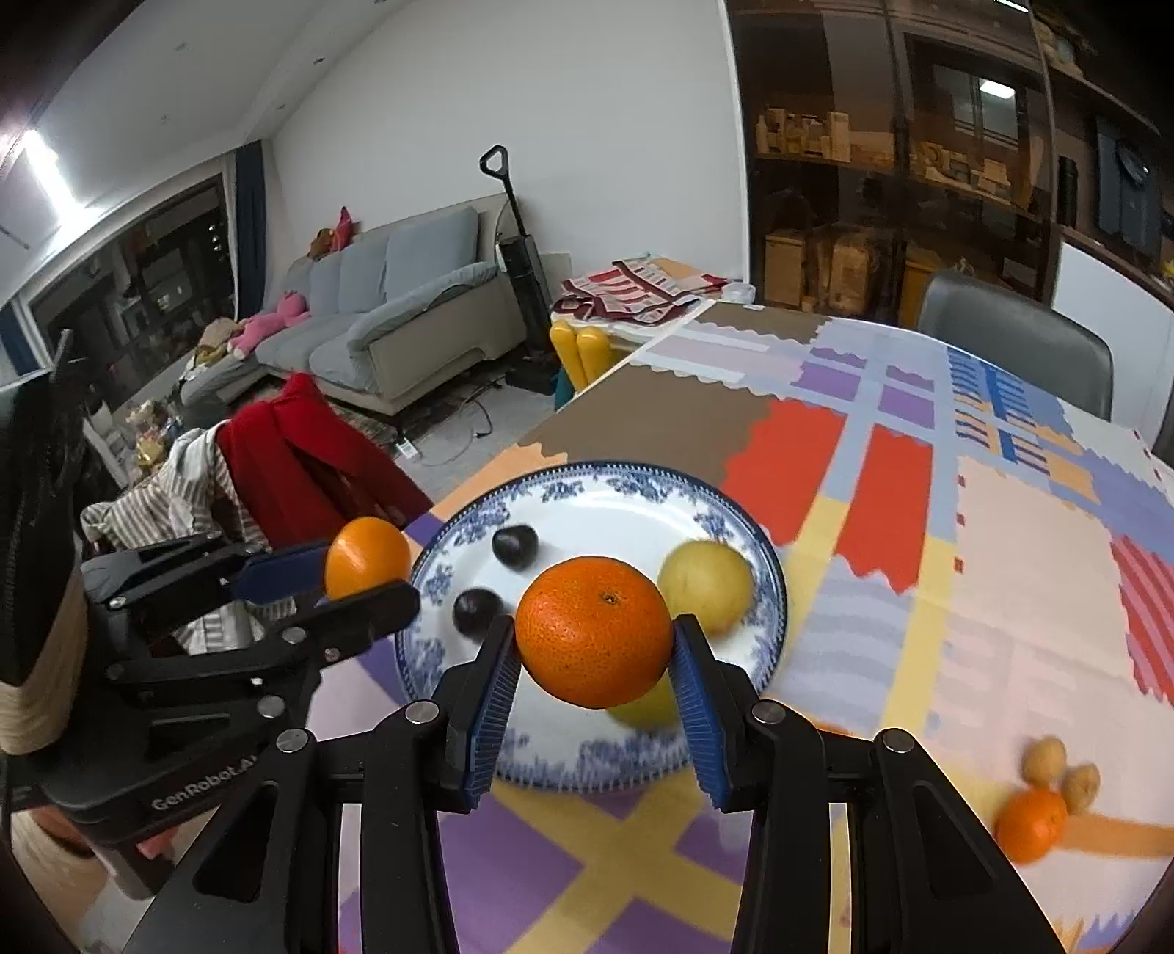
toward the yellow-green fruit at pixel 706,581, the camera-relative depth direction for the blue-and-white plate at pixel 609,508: closer
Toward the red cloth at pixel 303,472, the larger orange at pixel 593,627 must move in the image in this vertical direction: up.
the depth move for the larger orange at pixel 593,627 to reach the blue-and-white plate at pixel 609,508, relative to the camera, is farther
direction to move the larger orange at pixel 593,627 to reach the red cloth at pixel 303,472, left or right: left
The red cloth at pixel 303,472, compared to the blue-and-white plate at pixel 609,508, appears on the left side in the image.
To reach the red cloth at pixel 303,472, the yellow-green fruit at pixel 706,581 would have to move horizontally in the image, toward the left.
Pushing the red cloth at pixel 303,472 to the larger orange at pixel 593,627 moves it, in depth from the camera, closer
